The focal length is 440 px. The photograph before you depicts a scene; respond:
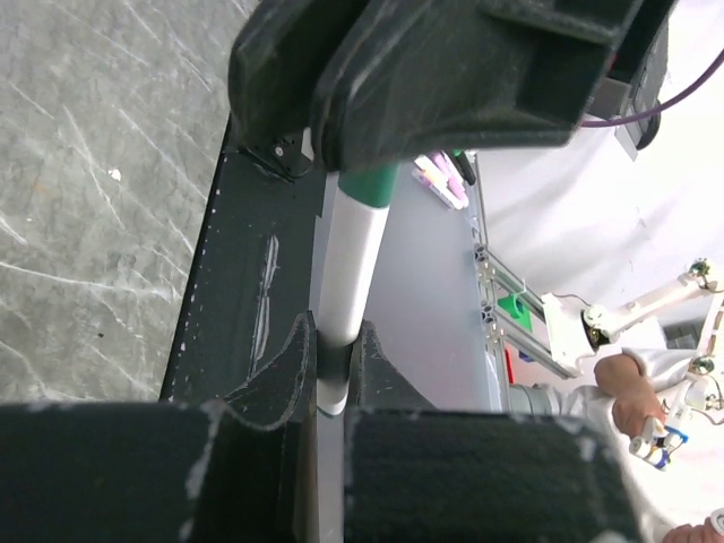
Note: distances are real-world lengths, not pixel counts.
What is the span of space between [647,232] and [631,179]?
29.9 cm

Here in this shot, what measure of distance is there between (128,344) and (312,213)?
0.780 ft

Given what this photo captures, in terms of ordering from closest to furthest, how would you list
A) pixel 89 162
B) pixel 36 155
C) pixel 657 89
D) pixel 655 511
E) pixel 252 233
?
pixel 36 155 < pixel 89 162 < pixel 252 233 < pixel 657 89 < pixel 655 511

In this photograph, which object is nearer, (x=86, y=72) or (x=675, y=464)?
(x=86, y=72)

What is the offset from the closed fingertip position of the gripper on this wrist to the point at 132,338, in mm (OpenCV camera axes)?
(-146, 25, 145)

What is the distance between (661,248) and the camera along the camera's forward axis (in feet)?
4.717

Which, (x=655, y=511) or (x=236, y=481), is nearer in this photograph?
(x=236, y=481)

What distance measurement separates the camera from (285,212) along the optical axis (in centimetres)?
44.3

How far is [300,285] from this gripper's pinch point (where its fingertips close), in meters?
0.281

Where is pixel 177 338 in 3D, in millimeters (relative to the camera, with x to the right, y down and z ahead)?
(-133, 47, 319)

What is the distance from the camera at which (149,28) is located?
0.385 meters

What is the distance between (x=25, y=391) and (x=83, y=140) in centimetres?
17.3

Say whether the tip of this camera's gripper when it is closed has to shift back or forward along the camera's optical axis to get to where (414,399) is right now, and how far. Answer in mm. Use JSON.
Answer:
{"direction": "back", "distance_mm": 69}

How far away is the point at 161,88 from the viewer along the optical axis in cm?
37.4

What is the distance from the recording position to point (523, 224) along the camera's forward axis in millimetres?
1326

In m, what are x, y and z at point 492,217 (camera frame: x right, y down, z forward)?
(0.386, -0.165, 1.293)

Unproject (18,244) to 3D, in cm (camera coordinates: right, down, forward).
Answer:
(-20.3, -1.7, 25.9)

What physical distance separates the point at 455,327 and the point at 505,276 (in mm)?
244

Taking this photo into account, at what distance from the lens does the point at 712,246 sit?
4.663 ft

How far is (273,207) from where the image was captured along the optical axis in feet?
1.414

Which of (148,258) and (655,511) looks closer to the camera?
(148,258)

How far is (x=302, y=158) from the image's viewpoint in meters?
0.478

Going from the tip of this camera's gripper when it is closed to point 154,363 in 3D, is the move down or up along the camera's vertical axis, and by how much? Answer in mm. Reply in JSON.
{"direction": "down", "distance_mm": 43}

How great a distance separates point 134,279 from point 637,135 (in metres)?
0.816

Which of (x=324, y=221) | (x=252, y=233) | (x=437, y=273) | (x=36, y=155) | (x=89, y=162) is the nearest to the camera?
(x=36, y=155)

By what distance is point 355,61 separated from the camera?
54 mm

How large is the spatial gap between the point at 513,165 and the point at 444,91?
3.678ft
